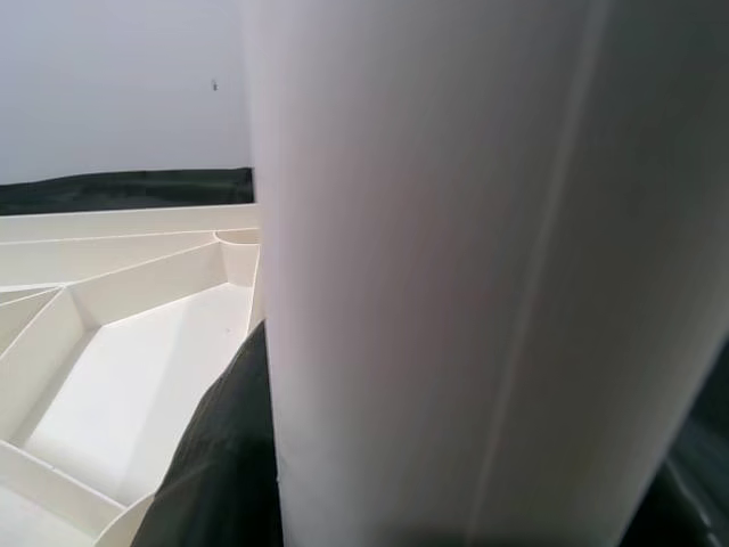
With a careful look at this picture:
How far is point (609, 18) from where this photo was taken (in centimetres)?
3.4

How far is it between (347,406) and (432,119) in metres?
0.032

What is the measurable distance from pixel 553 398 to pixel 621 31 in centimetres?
3.4

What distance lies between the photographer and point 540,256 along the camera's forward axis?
4.1 cm

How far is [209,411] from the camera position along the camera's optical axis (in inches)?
2.43

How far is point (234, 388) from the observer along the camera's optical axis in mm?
63

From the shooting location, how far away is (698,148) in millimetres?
38

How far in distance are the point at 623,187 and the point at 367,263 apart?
23 mm

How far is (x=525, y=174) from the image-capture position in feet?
0.124

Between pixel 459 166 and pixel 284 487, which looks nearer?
pixel 459 166

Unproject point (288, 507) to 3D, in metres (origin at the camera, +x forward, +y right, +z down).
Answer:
(0.061, -0.010, 0.032)

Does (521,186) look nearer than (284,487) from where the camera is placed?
Yes

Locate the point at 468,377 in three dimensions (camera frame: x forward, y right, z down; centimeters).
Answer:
(4.6, 1.1, 1.1)

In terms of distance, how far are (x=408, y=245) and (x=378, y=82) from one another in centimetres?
1.4

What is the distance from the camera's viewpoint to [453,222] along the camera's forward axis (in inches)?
1.57

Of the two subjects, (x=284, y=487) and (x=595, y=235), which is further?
(x=284, y=487)

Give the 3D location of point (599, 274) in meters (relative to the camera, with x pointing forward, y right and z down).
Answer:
(0.042, 0.021, 0.001)

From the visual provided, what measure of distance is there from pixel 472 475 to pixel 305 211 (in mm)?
35

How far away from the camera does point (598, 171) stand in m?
0.038

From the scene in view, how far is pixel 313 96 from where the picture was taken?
4.2 cm

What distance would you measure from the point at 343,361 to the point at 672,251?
3.3cm
